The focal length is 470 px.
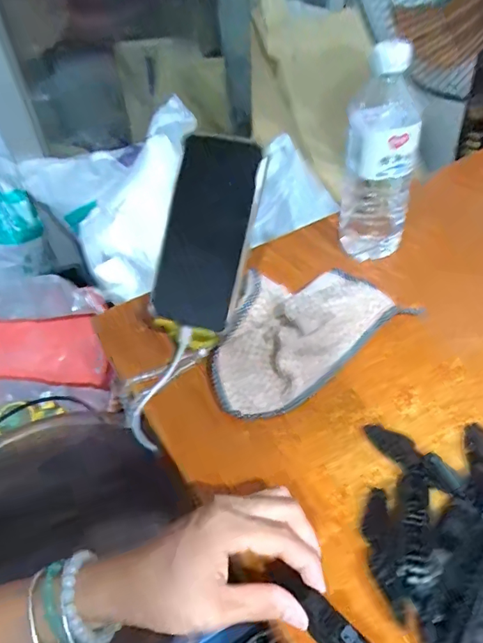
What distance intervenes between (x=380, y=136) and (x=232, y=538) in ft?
1.27

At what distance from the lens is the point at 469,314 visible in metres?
0.46

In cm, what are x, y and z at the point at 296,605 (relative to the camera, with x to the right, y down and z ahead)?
(3.1, 16.0, 26.2)

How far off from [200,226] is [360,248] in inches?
7.27

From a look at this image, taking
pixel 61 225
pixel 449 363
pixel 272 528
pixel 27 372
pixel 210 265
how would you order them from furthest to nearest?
pixel 61 225 → pixel 27 372 → pixel 210 265 → pixel 449 363 → pixel 272 528

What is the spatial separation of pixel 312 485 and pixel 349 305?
0.562 feet

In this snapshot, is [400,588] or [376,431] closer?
[400,588]

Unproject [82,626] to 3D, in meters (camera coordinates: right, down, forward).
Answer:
(-0.091, 0.174, 0.267)

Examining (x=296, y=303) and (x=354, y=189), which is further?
(x=354, y=189)

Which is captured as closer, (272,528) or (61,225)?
(272,528)

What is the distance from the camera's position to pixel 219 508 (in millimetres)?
273

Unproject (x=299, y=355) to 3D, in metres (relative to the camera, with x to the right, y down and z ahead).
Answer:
(0.052, 0.030, 0.412)

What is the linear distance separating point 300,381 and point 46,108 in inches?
53.31

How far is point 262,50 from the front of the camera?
3.354 ft

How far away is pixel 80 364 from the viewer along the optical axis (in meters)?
0.83

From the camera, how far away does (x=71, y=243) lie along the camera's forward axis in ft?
3.46

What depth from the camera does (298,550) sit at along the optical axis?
26.6 cm

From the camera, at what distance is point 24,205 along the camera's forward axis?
1010mm

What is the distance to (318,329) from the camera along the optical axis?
41.5 centimetres

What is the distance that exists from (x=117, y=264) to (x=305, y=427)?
0.32 metres

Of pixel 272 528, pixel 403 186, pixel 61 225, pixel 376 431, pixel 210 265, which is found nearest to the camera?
pixel 272 528

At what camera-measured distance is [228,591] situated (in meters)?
0.26

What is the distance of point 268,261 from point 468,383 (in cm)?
26.1
